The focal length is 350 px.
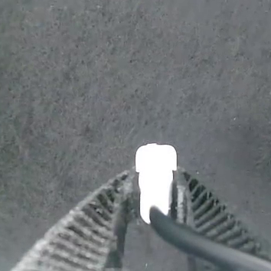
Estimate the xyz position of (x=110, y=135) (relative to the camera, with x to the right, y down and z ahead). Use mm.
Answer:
(-15, 0, 205)

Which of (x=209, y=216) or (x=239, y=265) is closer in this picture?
(x=239, y=265)

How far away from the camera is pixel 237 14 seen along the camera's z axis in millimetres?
197

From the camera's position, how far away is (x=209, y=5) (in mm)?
197

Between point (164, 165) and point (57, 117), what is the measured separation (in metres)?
0.100

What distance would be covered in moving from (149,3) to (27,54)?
74 millimetres

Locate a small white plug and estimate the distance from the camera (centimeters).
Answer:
(156, 164), 12.6 centimeters

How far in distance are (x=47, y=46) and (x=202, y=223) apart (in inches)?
5.74

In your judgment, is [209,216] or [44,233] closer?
[209,216]

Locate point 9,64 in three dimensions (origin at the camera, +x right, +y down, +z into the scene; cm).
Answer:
(-7.0, -4.0, 20.6)

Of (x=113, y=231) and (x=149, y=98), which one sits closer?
(x=113, y=231)

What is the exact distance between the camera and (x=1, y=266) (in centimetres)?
21.3

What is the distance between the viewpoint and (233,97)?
0.654 ft

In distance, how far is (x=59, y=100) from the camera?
0.205 metres

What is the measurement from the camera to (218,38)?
198 mm

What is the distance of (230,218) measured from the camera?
0.329 feet

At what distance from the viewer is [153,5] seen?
0.653 ft

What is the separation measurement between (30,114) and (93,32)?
0.059 meters
